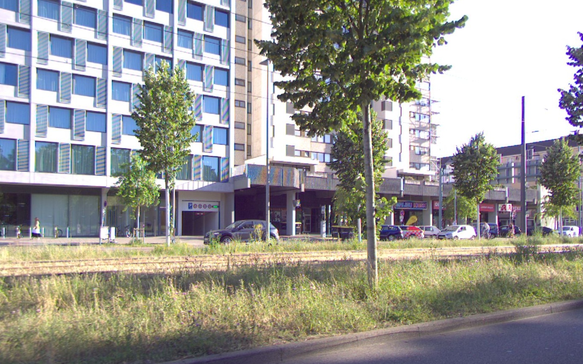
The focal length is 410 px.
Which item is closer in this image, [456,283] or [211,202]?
[456,283]

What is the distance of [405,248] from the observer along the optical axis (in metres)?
19.0

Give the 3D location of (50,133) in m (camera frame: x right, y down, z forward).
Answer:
(-19.38, -3.77, 31.78)

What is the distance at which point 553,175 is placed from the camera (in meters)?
32.3

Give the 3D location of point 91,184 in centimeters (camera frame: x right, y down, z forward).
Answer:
(-1699, 17, 3368)

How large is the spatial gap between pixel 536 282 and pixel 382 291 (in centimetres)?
366

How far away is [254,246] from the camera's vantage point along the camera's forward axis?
1661 cm

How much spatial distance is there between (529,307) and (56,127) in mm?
34642

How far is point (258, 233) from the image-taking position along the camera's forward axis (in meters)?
18.6

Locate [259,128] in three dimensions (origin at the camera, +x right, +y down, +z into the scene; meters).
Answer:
(-4.23, -6.57, 53.53)

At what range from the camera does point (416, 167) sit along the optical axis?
6306cm

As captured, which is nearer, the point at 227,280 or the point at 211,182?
the point at 227,280

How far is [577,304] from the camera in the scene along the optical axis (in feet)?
24.1

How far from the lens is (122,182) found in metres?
27.8

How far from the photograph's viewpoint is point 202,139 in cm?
3917

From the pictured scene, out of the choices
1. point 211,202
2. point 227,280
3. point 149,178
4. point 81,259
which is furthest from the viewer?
point 211,202

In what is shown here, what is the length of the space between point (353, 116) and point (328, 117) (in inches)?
18.2

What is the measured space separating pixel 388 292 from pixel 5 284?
6.35 metres

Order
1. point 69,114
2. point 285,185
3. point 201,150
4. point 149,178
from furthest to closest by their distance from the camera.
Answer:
1. point 285,185
2. point 201,150
3. point 69,114
4. point 149,178

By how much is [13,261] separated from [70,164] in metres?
24.7

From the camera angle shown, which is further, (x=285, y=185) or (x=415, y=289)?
(x=285, y=185)

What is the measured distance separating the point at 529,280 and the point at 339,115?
510cm

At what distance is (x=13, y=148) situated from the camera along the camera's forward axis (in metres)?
30.4
